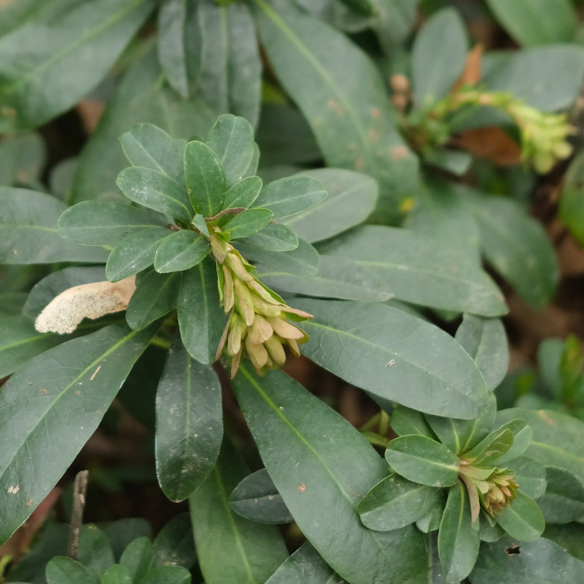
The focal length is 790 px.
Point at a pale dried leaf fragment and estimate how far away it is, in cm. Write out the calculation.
Position in the image: (84, 305)
Endpoints: (34, 324), (135, 285)
Size in pixels = √((135 − 34)² + (324 − 285)²) = 108 px
True size ≈ 3.5 cm
Distance from the camera = focal length × true size / size in pixels = 790 × 3.5 / 108 = 25.6 cm
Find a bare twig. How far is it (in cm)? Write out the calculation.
Position in the image: (76, 513)
Endpoints: (72, 558), (82, 470)
Size in pixels = √((82 − 72)² + (558 − 470)²) = 89 px
True size ≈ 2.8 cm
Distance from the camera = focal length × true size / size in pixels = 790 × 2.8 / 89 = 24.9 cm
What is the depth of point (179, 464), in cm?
23.9
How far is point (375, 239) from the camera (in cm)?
28.9
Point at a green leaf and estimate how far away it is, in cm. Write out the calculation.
Position in the image: (394, 356)
Endpoints: (295, 305), (486, 400)
Size in pixels = √((486 − 295)² + (400 − 305)²) = 213 px
True size ≈ 6.7 cm
Distance from the camera = focal length × true size / size in pixels = 790 × 6.7 / 213 = 24.8 cm
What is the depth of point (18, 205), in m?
0.261
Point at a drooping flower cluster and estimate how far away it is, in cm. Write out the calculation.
Position in the image: (253, 314)
Endpoints: (216, 227), (278, 367)
Size in pixels = √((278 − 216)² + (367 − 227)²) = 153 px
True size ≈ 4.4 cm
Distance from the camera = focal length × true size / size in pixels = 790 × 4.4 / 153 = 22.7 cm
